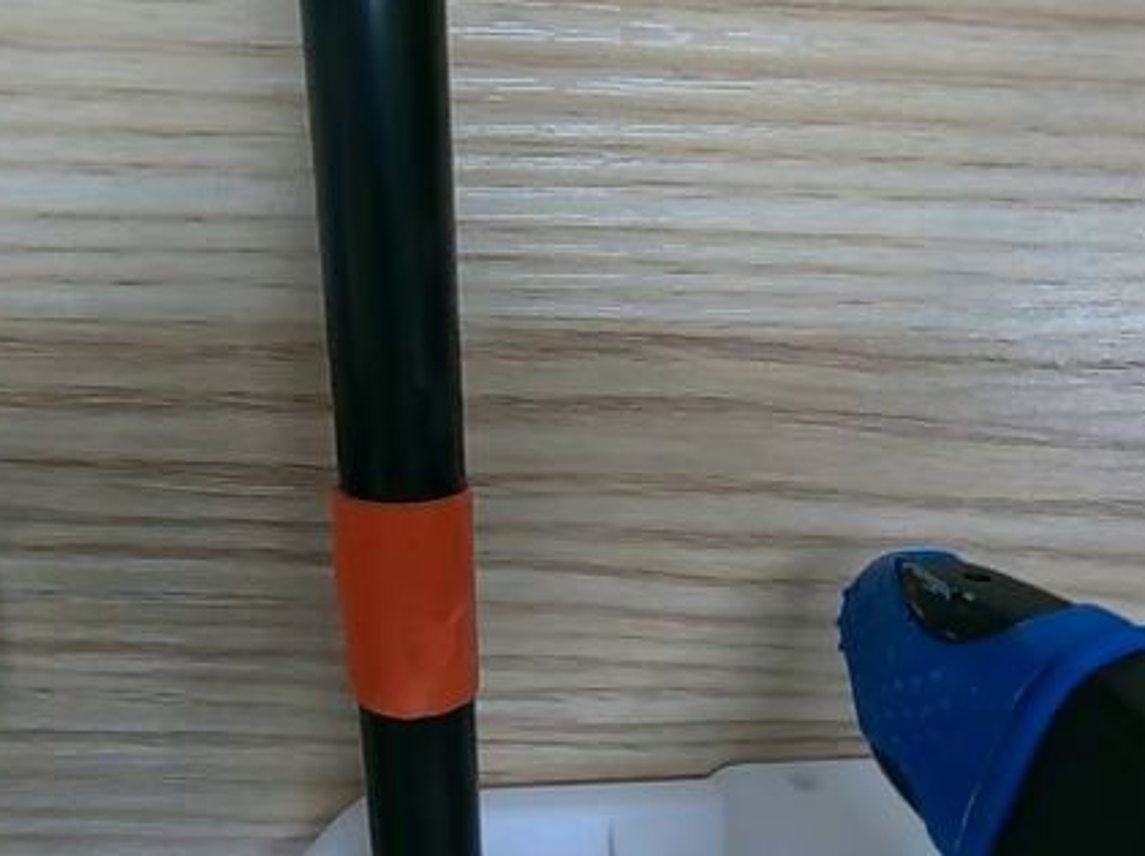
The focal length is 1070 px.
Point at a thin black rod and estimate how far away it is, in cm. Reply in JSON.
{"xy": [382, 232], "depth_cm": 8.4}
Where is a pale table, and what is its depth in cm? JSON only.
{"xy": [926, 232], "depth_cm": 12.0}
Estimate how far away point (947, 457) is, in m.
0.133
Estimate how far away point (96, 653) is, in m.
0.134
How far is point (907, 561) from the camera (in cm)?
10.6
